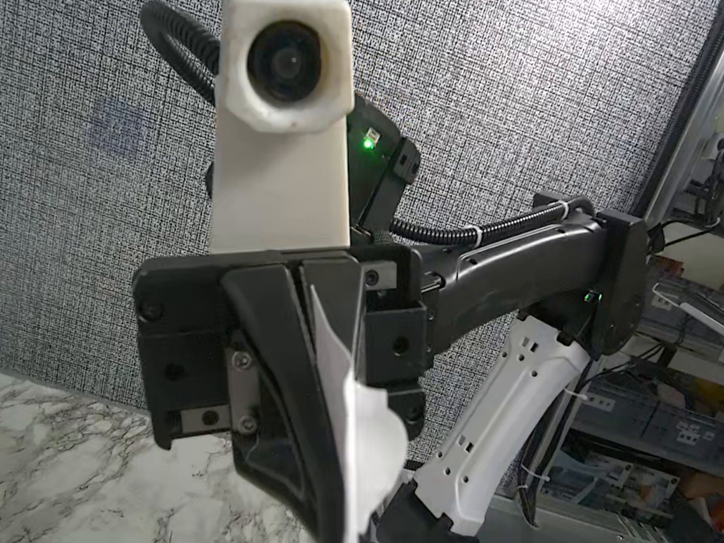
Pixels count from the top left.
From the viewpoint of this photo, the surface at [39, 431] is 55.6 cm away.
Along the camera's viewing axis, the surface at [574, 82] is 66.7 cm out.
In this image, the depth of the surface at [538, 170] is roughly 68.9 cm.
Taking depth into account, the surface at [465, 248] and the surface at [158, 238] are 50.5 cm apart.
